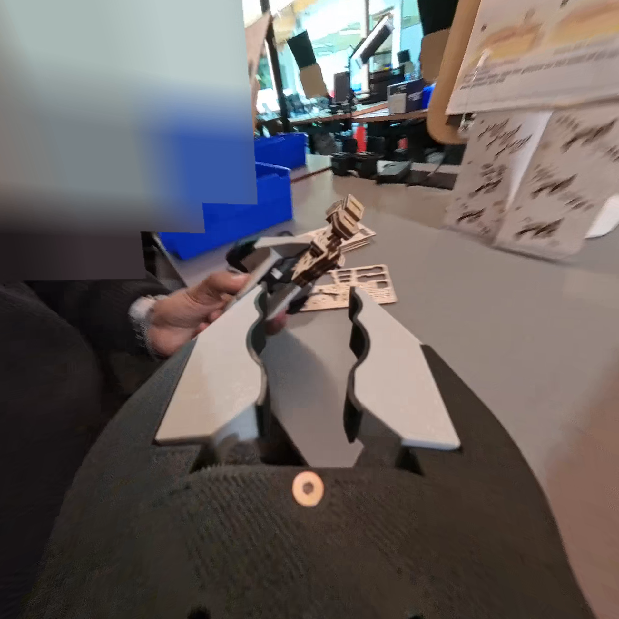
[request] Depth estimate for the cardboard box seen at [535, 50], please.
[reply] 32.7 cm.
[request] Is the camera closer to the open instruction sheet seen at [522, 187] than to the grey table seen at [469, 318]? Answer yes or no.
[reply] No.
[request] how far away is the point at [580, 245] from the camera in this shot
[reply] 31.1 cm.
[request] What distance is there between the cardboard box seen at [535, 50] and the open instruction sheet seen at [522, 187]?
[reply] 16.5 cm.
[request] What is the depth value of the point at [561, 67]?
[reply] 31.2 cm.
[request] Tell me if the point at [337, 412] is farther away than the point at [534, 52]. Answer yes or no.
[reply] No.
